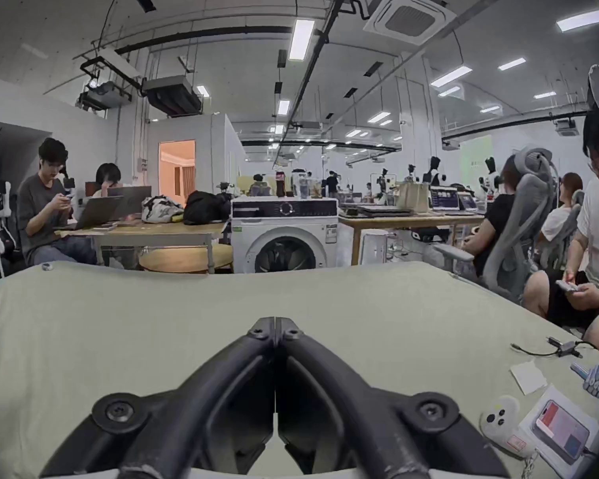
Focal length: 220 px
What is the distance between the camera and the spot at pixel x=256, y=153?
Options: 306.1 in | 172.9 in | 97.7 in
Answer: 306.1 in
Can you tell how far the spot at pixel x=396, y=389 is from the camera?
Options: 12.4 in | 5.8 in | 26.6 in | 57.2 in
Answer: 12.4 in
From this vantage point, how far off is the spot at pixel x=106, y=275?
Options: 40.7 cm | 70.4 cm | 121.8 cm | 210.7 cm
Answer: 70.4 cm
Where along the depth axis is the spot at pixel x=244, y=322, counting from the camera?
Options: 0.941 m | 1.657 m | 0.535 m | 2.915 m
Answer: 0.535 m
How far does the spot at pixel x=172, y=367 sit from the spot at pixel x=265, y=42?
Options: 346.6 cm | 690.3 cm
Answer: 690.3 cm
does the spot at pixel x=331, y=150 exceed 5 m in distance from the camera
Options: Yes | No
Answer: Yes
